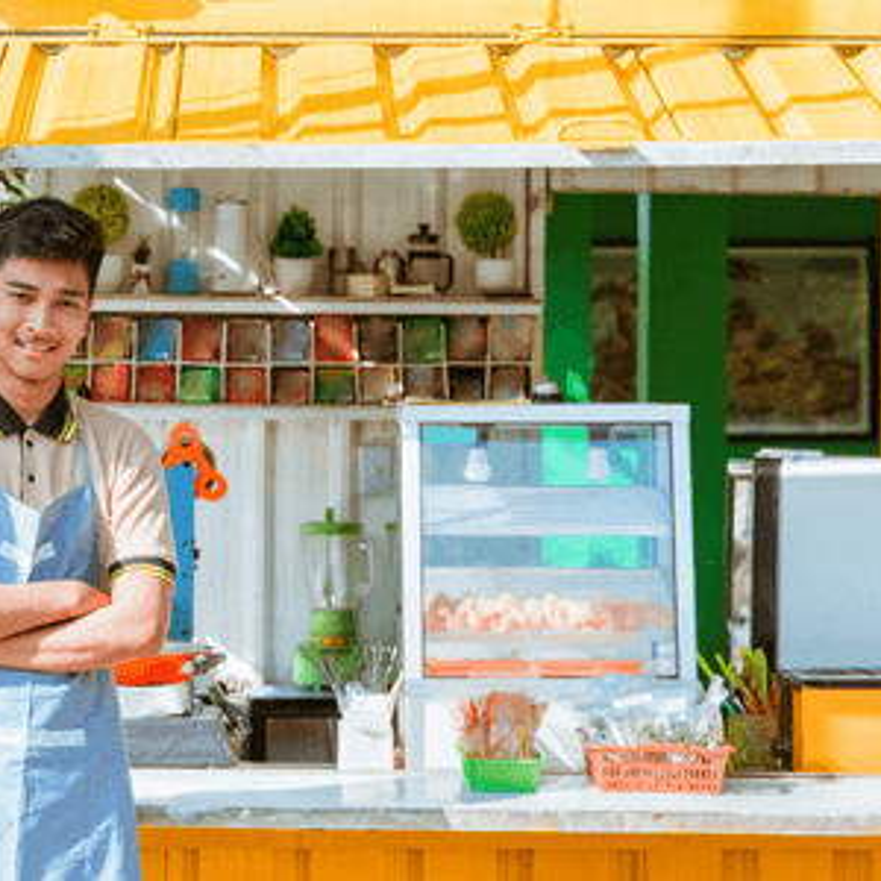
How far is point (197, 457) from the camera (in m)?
4.781
